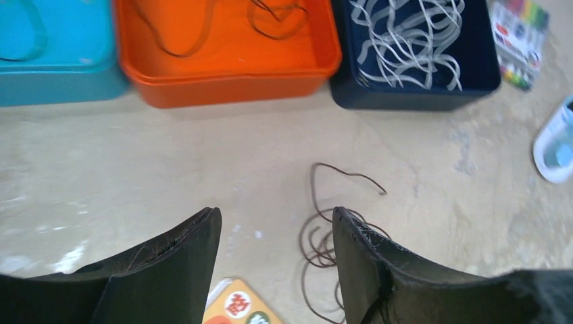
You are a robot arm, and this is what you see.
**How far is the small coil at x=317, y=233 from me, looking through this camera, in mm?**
294

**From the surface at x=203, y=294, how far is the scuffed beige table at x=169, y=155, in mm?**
180

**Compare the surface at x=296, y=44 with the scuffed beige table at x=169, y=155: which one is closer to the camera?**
scuffed beige table at x=169, y=155

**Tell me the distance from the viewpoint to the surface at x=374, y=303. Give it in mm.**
77

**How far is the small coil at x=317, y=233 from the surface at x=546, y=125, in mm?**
380

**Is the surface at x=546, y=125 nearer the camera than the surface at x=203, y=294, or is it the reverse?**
surface at x=203, y=294

